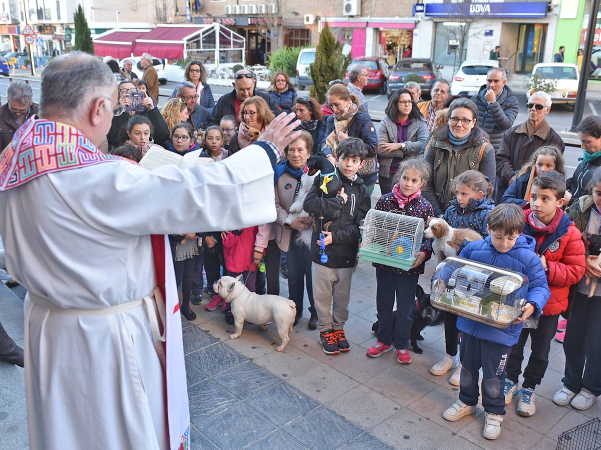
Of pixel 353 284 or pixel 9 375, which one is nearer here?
pixel 9 375

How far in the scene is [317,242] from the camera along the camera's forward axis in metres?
4.61

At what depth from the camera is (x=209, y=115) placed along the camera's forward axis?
7764mm

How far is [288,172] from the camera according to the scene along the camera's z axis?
199 inches

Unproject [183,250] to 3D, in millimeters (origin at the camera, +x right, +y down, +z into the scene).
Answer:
(-1060, 233, 5198)

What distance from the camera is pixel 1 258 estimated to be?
5.21 m

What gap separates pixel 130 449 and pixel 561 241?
9.46 ft

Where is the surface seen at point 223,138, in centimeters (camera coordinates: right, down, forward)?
(-83, -93, 616)

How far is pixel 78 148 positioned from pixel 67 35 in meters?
50.6

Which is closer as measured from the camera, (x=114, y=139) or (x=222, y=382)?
(x=222, y=382)

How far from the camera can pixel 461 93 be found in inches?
775

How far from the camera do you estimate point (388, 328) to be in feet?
15.5

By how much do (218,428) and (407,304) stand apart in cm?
176

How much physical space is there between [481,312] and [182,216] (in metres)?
2.21

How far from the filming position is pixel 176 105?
21.4ft

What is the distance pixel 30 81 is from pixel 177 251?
2640 centimetres

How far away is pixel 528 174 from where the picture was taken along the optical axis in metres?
4.71

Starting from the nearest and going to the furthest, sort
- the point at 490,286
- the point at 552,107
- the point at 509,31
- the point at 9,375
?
1. the point at 490,286
2. the point at 9,375
3. the point at 552,107
4. the point at 509,31

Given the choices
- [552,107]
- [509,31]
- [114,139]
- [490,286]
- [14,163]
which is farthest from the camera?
[509,31]

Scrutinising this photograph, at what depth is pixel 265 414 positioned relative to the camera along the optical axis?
12.8ft

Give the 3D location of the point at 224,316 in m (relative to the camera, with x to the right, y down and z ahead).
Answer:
(-0.72, 0.88, 5.50)

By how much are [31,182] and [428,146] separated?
4.27 metres

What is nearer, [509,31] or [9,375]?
[9,375]
